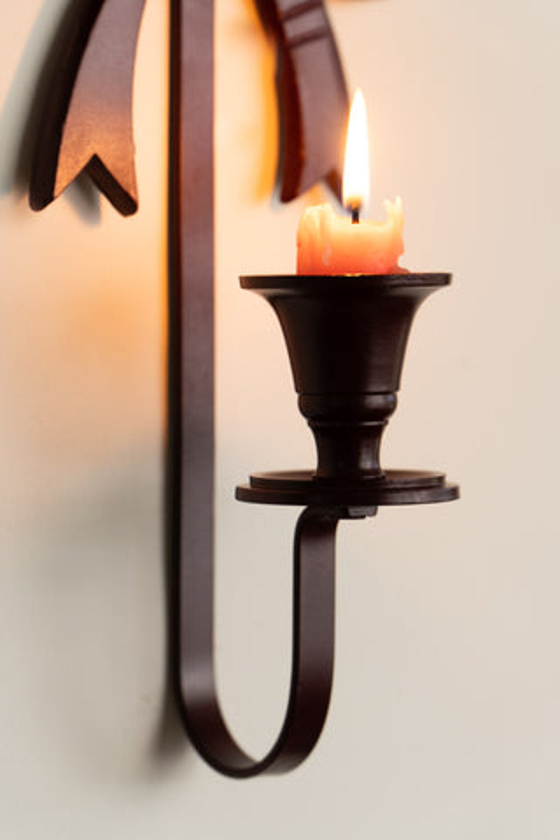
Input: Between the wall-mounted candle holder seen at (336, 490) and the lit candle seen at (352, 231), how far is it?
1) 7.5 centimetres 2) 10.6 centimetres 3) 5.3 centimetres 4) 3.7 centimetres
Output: 3)
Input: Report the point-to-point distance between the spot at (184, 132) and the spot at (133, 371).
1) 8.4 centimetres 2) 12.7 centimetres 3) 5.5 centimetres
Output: 3)
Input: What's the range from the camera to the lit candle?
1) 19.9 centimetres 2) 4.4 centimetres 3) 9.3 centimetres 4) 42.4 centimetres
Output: 4)
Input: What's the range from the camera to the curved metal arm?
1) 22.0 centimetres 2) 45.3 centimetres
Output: 2)
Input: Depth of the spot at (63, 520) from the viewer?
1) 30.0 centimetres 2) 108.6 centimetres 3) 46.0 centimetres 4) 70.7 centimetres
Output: 3)
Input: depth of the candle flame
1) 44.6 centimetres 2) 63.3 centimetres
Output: 1)
